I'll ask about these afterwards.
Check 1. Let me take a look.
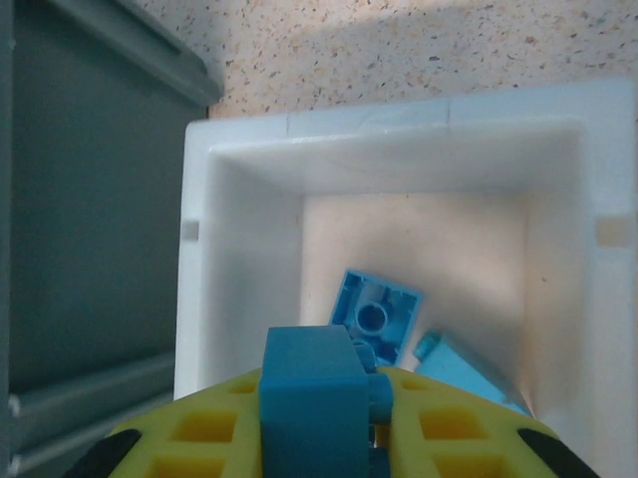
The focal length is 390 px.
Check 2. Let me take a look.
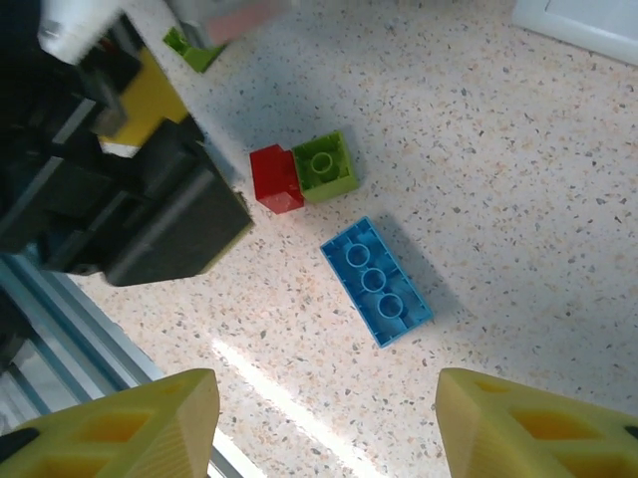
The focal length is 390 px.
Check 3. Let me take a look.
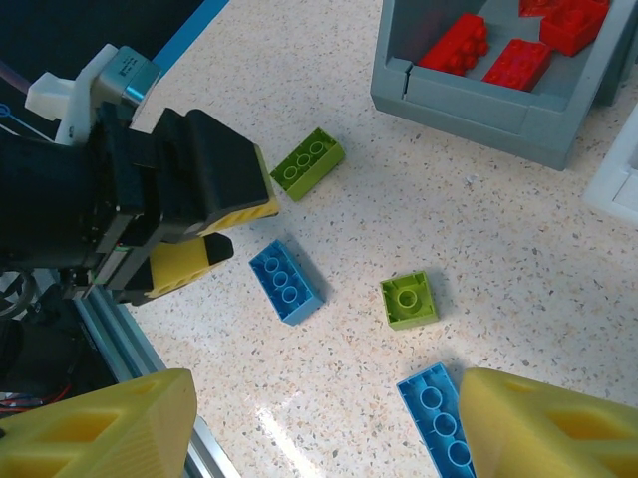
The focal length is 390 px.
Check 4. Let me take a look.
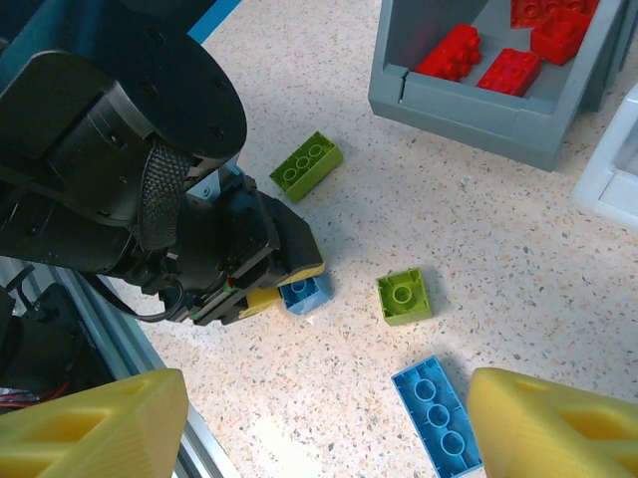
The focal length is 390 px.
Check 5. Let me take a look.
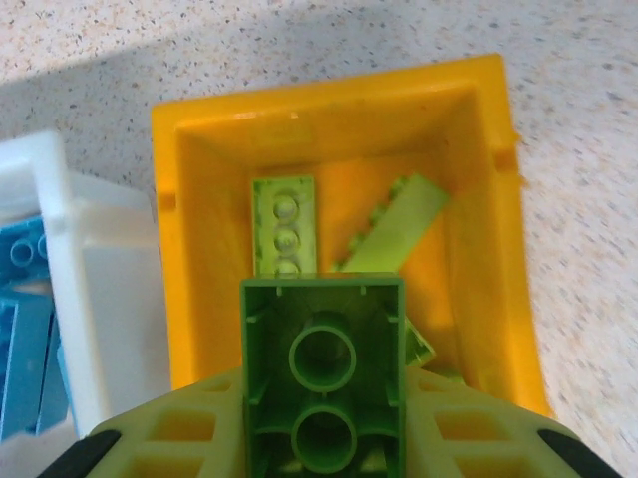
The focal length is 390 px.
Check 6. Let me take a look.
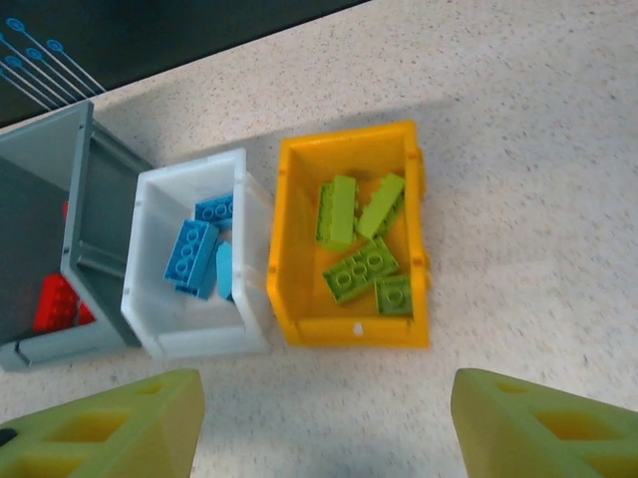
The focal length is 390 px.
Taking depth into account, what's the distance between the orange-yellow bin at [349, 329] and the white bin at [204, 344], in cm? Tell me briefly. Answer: About 13.5 cm.
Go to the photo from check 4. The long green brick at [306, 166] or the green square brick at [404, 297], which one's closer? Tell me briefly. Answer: Closer: the green square brick
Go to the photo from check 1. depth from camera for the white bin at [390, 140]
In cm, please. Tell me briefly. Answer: Around 10.6 cm.
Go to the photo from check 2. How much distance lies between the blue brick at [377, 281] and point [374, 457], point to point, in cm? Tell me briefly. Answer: Approximately 9.4 cm.
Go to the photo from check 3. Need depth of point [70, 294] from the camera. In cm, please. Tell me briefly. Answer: I'd say 19.5 cm.
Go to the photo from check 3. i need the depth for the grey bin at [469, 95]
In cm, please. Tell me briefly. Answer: About 26.2 cm.
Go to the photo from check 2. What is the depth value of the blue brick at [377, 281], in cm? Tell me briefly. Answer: I'd say 21.0 cm.
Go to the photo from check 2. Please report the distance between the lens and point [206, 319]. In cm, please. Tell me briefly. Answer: The camera is 25.6 cm from point [206, 319].
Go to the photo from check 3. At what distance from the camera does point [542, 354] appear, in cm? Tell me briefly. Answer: It's roughly 23.6 cm from the lens.
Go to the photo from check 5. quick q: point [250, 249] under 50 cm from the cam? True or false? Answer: true
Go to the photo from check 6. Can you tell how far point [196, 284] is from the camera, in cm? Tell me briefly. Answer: Its depth is about 37.8 cm.
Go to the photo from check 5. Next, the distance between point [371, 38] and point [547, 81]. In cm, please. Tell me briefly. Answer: roughly 9.2 cm
